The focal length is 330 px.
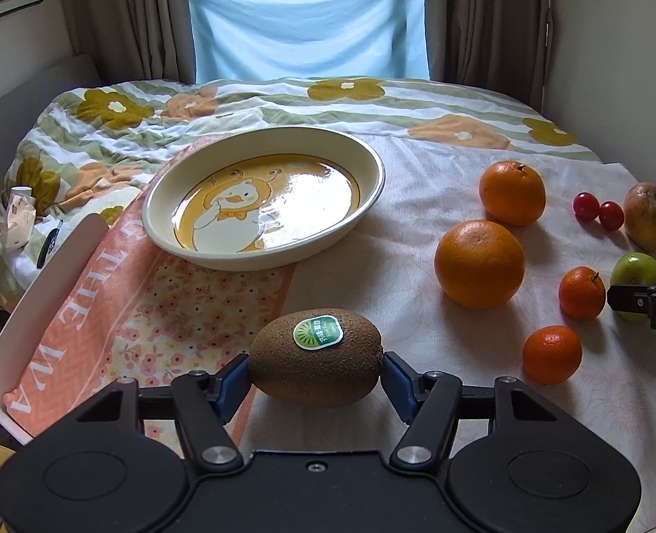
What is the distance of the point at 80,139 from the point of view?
0.808 m

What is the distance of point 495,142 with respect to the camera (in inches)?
29.56

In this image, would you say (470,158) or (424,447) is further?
(470,158)

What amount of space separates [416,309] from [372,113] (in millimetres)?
827

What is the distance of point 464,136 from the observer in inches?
30.17

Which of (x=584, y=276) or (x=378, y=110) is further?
(x=378, y=110)

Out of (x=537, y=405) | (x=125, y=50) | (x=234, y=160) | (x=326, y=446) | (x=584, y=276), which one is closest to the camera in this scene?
(x=537, y=405)

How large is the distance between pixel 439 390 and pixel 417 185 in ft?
0.759

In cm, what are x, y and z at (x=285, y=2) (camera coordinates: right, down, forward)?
(-17.8, -120.9, 113.8)

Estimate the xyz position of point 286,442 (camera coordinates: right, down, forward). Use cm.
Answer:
(-2.0, 8.6, 14.5)

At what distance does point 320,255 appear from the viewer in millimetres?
231

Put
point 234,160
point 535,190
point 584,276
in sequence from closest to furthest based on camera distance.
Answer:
point 584,276 < point 535,190 < point 234,160

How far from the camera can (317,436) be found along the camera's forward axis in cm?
14.7

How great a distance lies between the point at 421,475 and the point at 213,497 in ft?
0.132

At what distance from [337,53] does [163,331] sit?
153.7 centimetres

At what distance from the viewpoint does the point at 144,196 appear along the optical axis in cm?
29.1

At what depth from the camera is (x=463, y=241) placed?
0.181 m

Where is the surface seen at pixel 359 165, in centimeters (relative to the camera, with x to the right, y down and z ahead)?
(2.8, -8.8, 27.8)

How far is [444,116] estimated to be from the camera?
856mm

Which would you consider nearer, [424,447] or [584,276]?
[424,447]

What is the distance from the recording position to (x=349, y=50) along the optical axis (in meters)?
1.306

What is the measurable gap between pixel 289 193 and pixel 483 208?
17.0cm

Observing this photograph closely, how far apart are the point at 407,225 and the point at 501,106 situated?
1.073m
